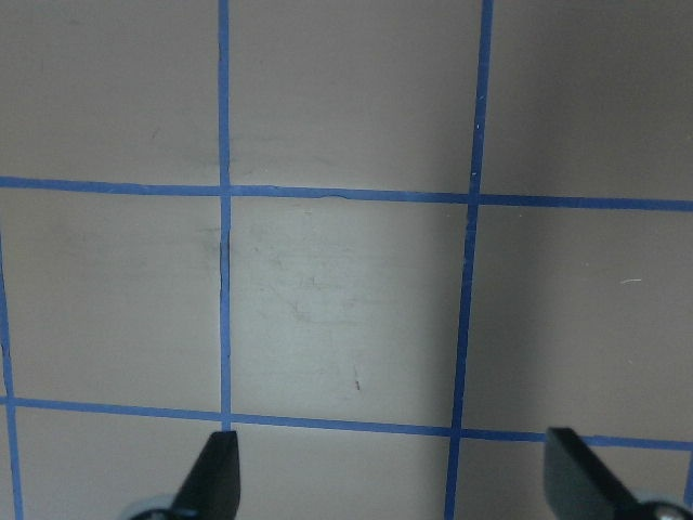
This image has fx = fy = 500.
<question>Along the viewing direction, how far away is point (36, 394)? (Unit: mm) A rough figure will do.</question>
<answer>Looking through the camera, point (36, 394) is about 540 millimetres away.</answer>
<question>Estimate how far from the lens point (63, 415) is. (Unit: mm) A rough figure will do.</question>
<answer>Looking through the camera, point (63, 415) is about 541 millimetres away.</answer>
<question>Taking depth into account, what's the distance between point (56, 76) and point (272, 379)? (Unit: mm) A rough figure will do.</question>
<answer>The vector from point (56, 76) to point (272, 379) has a length of 366 millimetres.</answer>
<question>Find the distance between point (128, 391) and the camera. (Unit: mm) A rough figure will do.</question>
<answer>Looking through the camera, point (128, 391) is about 532 millimetres away.</answer>
